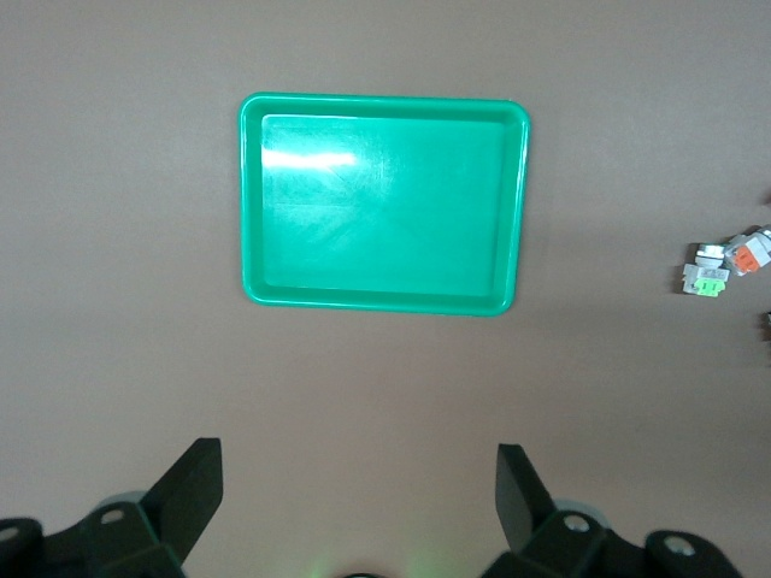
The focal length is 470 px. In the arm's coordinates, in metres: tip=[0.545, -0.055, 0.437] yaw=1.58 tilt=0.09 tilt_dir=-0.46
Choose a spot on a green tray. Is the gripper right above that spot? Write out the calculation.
Green tray: pixel (381, 201)
Going straight down, the gripper lands at: (395, 285)
Error right in the picture ≈ -0.015 m
Error up in the picture ≈ 0.105 m
Picture right, in the arm's axes = (cos(yaw), sin(yaw)) = (cos(1.58), sin(1.58)) = (-0.009, 1.000)
Picture up, in the arm's axes = (-sin(yaw), cos(yaw)) = (-1.000, -0.009)
Move = error right × picture right + error up × picture up = -0.015 × (-0.009, 1.000) + 0.105 × (-1.000, -0.009) = (-0.105, -0.016) m
Goal = tip + move = (0.545, -0.055) + (-0.105, -0.016) = (0.440, -0.071) m
Length of the move = √((-0.105)² + (-0.016)²) = 0.106 m
Lined up (within 0.02 m)? 0.106 ≥ 0.02, so no
